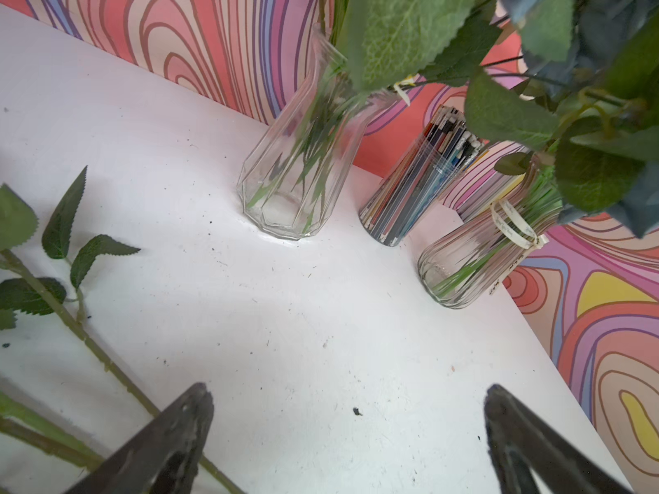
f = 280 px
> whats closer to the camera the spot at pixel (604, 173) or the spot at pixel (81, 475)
spot at pixel (604, 173)
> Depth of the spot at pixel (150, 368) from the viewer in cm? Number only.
18.8
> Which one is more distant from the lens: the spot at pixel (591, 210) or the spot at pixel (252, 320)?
spot at pixel (252, 320)
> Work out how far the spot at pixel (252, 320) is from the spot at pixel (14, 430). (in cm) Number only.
13.5
